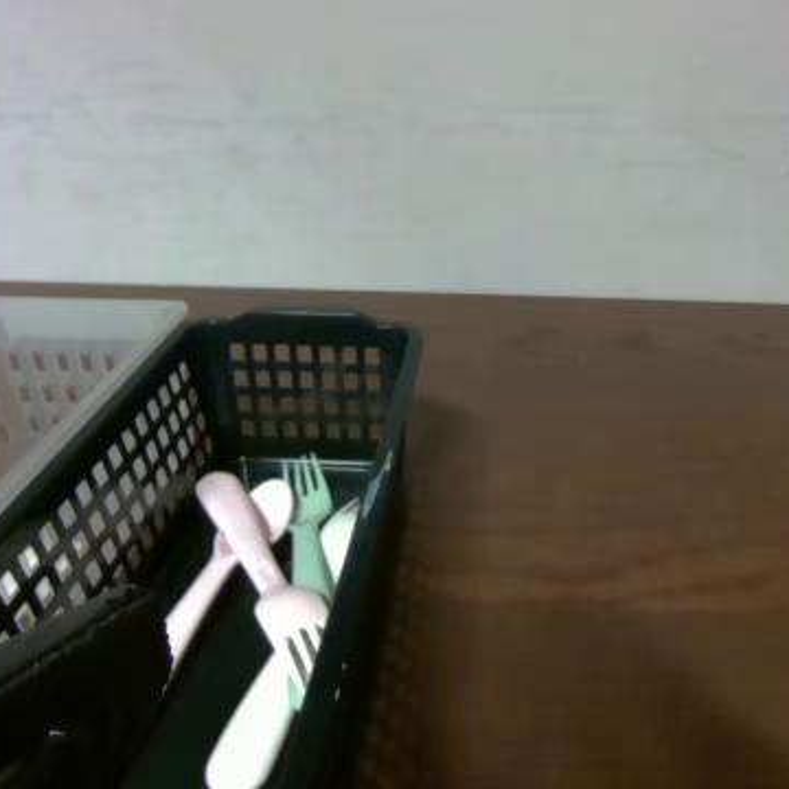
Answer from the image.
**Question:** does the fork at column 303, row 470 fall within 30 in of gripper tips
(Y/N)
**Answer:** Y

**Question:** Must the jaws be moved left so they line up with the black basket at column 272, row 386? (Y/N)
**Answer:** Y

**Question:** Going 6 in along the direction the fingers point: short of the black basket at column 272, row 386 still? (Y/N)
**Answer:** Y

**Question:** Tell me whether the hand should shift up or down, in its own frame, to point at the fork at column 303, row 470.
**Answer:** down

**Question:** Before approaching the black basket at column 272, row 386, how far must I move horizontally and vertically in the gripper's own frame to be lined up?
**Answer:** 4.8 in left and 3.4 in down

